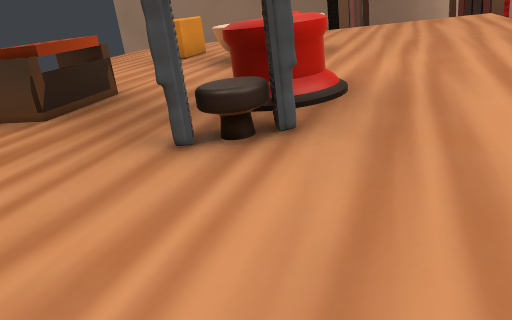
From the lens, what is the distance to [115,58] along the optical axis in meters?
0.971

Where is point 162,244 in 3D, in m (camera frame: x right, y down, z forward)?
(-0.032, 0.029, 0.144)

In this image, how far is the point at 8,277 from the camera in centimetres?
13.6

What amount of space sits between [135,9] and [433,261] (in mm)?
3757

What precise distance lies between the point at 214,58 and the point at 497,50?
16.47 inches

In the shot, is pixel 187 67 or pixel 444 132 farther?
pixel 187 67

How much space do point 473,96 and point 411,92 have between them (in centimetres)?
4.3

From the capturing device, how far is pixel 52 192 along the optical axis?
0.670ft

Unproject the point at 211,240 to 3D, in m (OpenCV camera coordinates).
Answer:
(-0.015, 0.027, 0.143)

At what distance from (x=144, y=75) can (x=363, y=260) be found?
0.535 m

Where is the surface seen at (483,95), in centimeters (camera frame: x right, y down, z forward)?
(14.8, -4.2, 27.6)

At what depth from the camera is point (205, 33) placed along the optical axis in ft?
11.135

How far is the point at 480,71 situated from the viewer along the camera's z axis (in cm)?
34.7

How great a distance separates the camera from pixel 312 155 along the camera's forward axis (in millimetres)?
209

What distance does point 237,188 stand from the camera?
0.182 metres

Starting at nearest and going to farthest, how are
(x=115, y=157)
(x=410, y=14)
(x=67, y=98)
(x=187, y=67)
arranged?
(x=115, y=157), (x=67, y=98), (x=187, y=67), (x=410, y=14)

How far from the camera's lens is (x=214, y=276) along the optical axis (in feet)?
0.404

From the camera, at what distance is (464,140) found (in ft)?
0.665

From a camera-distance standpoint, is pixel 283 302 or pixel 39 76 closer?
pixel 283 302

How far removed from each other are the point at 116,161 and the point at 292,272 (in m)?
0.151

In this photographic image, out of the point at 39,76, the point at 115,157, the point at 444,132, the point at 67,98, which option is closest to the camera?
the point at 444,132

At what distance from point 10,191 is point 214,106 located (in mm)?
112

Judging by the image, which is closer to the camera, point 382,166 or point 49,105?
point 382,166
